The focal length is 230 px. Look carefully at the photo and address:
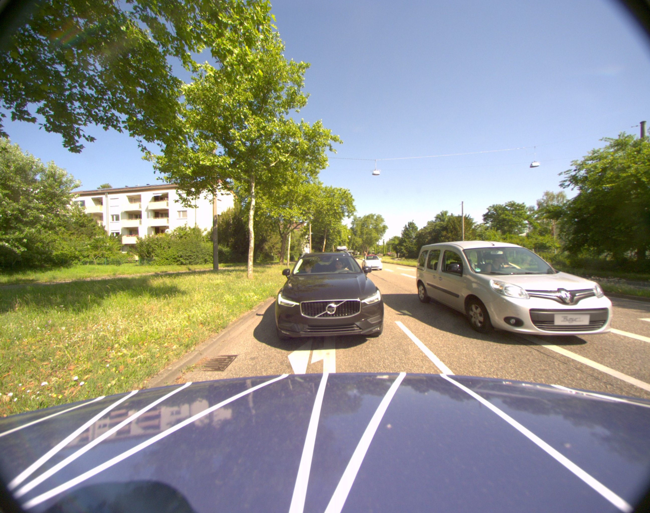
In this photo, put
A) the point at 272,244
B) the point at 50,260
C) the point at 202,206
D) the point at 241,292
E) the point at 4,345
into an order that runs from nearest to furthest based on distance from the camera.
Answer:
the point at 4,345, the point at 241,292, the point at 50,260, the point at 202,206, the point at 272,244

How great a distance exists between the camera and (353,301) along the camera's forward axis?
11.9 feet

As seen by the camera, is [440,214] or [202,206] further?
[440,214]

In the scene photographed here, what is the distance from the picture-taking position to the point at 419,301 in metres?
7.14

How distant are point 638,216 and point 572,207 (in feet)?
11.2

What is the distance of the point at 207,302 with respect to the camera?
23.6ft

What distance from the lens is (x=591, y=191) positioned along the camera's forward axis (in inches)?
575

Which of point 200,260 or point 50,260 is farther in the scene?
point 200,260

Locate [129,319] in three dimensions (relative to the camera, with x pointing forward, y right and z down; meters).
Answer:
(5.42, -4.68, 1.45)

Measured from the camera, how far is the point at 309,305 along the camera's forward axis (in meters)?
3.56

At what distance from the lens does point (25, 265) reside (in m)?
18.2

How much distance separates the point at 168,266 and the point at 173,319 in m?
24.1

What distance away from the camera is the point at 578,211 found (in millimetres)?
15902

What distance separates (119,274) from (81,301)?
14.1m

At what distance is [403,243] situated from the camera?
248ft

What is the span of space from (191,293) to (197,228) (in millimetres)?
26780

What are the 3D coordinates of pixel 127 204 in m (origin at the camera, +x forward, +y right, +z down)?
(37.87, -33.01, -9.11)

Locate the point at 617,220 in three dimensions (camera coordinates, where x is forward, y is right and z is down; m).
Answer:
(13.64, 17.40, -2.32)

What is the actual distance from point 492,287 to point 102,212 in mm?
55559

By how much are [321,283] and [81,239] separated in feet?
145

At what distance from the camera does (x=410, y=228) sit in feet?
250

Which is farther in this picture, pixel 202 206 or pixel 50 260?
pixel 202 206

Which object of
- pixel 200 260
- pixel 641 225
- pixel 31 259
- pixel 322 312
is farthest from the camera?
pixel 200 260
